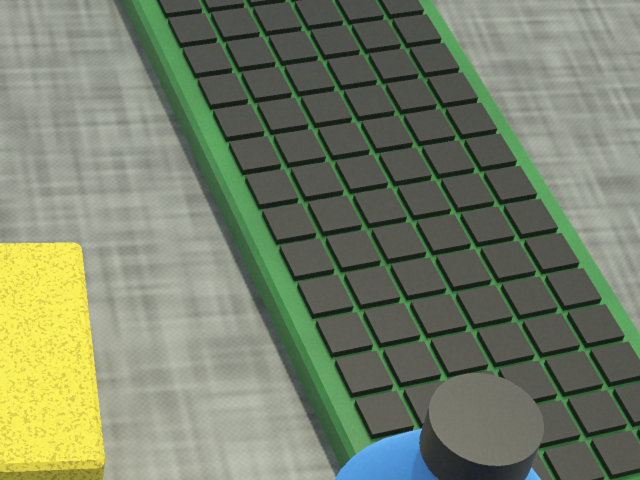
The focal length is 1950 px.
If I'm looking through this camera, how far away is the spot at <283, 293> (cm)?
71.9 centimeters.
Please estimate how far the keyboard at <395, 221> lies from the spot at <56, 90>. Give it in cm.
15.3 centimeters.
what is distance between the spot at <537, 202> and the spot at <331, 308>
Give it in cm.
10.6 centimeters.
